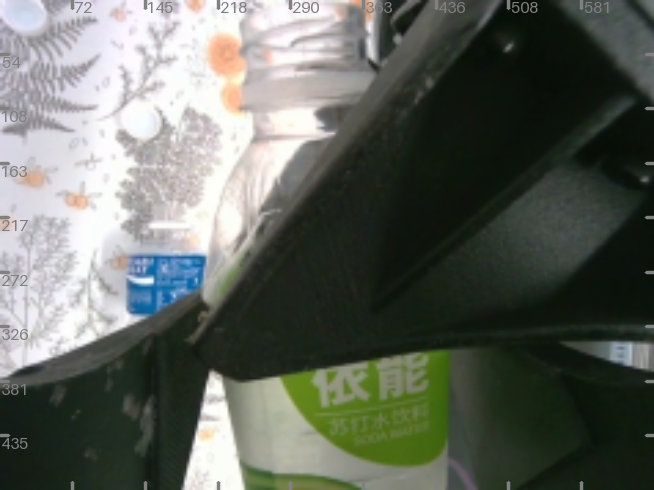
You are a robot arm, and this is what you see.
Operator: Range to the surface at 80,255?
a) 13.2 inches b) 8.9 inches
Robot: a)
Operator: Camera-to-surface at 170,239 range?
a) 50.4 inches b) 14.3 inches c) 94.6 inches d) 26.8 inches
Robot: b)
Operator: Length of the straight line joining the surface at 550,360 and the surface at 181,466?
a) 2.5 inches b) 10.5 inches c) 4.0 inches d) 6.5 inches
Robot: c)
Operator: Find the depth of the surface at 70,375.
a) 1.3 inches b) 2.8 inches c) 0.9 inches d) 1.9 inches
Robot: b)
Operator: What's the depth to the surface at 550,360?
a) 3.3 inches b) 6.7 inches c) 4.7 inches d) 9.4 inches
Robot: a)
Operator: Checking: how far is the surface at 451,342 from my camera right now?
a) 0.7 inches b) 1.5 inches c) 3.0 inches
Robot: c)
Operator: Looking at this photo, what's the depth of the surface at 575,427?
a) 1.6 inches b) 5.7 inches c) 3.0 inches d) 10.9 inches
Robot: c)
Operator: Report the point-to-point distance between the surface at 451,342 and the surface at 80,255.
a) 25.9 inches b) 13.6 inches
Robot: b)
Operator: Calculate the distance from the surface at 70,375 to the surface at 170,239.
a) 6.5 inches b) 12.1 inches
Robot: b)
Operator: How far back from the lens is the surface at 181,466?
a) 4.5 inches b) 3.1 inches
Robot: a)
